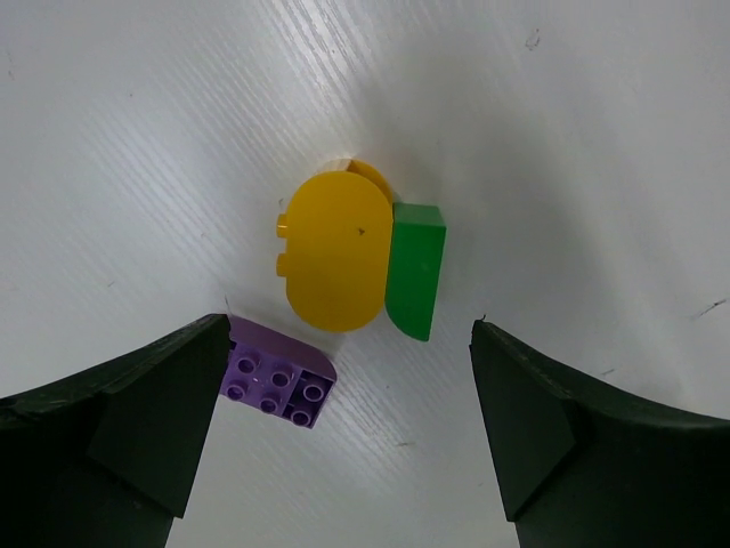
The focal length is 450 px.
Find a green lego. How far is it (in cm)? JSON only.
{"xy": [419, 228], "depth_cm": 16.2}
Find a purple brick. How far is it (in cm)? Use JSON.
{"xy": [277, 373], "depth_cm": 19.9}
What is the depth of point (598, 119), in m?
0.174
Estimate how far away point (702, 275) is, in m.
0.196
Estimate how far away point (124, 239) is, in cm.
20.2
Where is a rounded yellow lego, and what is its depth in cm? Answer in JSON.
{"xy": [335, 227], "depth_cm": 16.3}
